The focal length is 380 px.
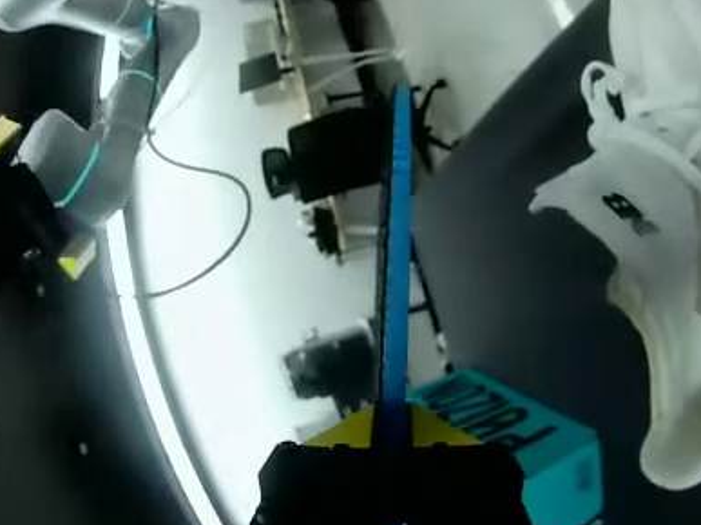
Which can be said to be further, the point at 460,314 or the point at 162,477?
the point at 162,477

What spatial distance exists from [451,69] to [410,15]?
65.5 cm

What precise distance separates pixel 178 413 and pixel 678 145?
11.581 ft

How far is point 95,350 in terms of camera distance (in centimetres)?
257.4

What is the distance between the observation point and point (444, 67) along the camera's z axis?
1.952 m

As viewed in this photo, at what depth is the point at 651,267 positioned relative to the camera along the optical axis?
9.8 cm

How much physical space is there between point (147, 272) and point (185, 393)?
3.536 ft

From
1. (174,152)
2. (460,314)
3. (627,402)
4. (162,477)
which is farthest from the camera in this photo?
(174,152)

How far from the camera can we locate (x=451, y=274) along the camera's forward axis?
0.680 metres

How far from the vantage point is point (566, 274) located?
348 mm

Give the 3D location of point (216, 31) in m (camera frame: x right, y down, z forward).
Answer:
(-1.433, -2.325, 3.221)

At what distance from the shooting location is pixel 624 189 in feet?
0.344

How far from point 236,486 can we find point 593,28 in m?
3.681

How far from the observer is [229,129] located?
3143 mm

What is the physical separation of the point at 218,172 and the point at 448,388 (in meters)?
2.861

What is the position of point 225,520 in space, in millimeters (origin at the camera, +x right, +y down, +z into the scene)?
(-1255, 2400, 2875)

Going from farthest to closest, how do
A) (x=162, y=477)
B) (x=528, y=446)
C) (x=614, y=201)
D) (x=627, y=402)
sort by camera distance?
(x=162, y=477) → (x=528, y=446) → (x=627, y=402) → (x=614, y=201)

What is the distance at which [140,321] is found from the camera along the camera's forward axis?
108.23 inches

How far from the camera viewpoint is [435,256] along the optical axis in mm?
742

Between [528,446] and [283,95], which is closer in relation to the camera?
[528,446]

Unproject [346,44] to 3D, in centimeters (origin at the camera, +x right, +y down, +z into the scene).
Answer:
(-9.0, -216.1, 336.4)

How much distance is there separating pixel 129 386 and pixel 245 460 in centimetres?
116.7

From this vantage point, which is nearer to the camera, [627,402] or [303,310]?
[627,402]
